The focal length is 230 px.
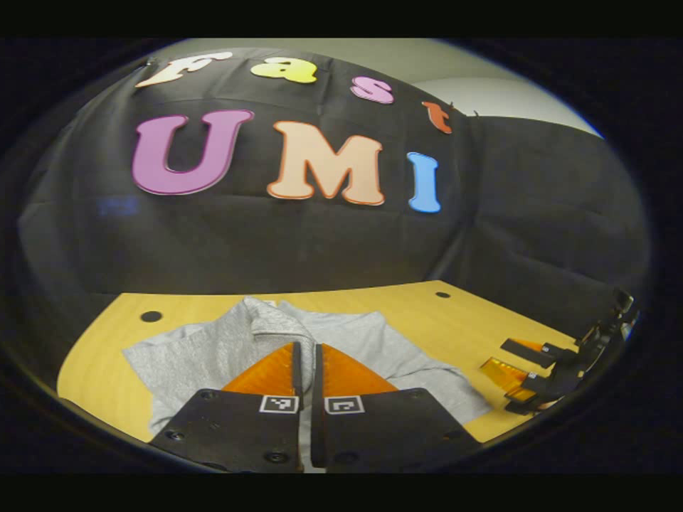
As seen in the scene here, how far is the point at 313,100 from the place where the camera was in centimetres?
56.2

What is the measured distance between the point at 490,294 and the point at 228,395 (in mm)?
1131

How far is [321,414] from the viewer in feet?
0.208

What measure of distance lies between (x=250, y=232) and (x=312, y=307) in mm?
296

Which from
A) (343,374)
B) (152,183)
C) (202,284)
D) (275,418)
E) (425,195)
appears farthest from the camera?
(425,195)

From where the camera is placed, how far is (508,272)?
0.880 meters

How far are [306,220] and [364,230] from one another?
0.628ft

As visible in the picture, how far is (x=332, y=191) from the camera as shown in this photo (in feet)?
2.101

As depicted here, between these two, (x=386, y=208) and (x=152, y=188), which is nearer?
(x=152, y=188)

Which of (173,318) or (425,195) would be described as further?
(425,195)

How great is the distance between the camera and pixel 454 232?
2.987ft

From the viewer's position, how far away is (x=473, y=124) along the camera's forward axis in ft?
2.601

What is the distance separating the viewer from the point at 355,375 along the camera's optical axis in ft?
0.316

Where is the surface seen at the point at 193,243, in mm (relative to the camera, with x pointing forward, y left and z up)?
(543, 415, 45)

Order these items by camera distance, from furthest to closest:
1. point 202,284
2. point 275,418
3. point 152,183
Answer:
point 202,284
point 152,183
point 275,418

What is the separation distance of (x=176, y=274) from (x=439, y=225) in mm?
963

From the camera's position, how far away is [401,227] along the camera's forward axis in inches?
30.71

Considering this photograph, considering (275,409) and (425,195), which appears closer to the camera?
(275,409)

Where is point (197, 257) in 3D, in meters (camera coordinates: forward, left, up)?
(0.556, 0.410, -0.002)

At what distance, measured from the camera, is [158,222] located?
18.74 inches

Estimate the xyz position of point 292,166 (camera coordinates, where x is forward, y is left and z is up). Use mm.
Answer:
(580, 131, 285)

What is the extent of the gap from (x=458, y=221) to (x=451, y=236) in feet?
0.270

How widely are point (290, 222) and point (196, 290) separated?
1.213ft
